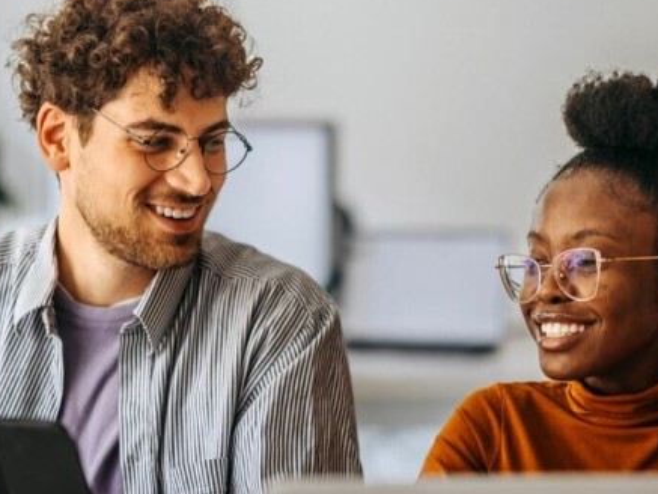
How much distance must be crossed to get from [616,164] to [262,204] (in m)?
2.27

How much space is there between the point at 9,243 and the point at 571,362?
754 millimetres

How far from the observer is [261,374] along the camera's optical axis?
1.71 m

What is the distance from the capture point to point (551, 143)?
4.97 meters

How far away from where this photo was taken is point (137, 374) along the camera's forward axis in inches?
68.4

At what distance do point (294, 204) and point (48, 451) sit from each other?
265cm

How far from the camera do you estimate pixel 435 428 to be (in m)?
3.69

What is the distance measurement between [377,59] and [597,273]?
3.65 m

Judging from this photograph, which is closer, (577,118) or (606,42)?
(577,118)

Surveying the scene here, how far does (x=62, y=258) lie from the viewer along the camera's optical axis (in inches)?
72.8

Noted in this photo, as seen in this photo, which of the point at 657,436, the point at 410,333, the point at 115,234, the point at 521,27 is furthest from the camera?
the point at 521,27

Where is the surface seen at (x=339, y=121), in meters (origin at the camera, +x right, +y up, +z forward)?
(0.04, 0.43, 5.13)

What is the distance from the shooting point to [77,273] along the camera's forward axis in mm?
1837

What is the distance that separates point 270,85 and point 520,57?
33.7 inches

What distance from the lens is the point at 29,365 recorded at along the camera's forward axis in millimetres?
1768

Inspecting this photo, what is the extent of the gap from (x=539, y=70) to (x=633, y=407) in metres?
3.62

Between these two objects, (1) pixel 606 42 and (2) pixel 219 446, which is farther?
(1) pixel 606 42

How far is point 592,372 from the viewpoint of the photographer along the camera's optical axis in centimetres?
153

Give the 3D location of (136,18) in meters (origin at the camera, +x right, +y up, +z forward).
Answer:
(-0.23, 0.27, 1.78)

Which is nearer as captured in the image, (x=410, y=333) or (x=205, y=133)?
(x=205, y=133)

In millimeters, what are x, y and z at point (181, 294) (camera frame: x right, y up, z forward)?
(-174, -56, 1771)

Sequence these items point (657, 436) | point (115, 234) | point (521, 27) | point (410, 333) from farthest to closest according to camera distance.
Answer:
point (521, 27) > point (410, 333) > point (115, 234) > point (657, 436)

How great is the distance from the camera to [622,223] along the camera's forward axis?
60.7 inches
